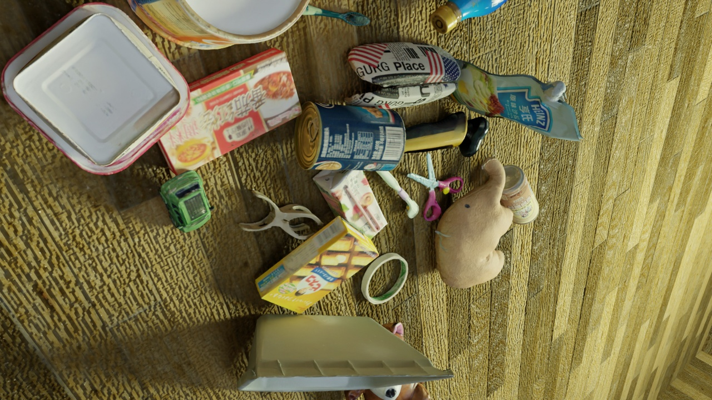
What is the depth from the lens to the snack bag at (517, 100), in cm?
65.7
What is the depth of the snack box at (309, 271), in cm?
65.3
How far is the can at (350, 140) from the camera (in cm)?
58.7
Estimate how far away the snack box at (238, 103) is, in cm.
52.1
